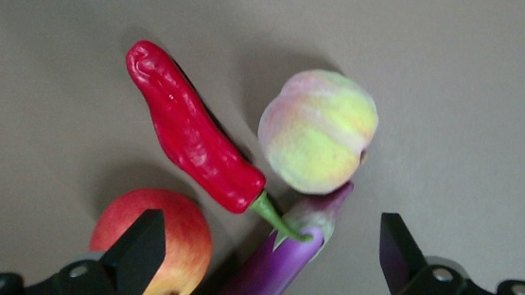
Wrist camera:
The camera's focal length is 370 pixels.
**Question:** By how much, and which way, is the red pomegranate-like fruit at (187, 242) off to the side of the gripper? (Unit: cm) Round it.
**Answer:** Left: 6 centimeters

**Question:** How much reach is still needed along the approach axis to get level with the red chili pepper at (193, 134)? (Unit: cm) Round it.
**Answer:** 8 centimeters

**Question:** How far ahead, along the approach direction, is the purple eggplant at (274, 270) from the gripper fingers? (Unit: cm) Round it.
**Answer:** 9 centimeters

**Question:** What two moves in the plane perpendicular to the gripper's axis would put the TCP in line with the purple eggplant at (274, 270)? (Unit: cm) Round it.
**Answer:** Left: 1 centimeter; down: 7 centimeters

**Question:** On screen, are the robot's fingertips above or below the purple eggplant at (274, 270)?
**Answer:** Above

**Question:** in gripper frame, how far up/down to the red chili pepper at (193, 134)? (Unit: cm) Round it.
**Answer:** Up: 3 centimeters

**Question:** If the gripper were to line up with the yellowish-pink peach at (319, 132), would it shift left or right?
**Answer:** Right

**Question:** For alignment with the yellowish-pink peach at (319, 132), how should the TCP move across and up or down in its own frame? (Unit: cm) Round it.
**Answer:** Right: 2 centimeters; up: 4 centimeters

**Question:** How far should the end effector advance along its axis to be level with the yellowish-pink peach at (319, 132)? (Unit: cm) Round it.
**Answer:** 5 centimeters

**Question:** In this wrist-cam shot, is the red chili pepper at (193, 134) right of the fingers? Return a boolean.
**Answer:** False

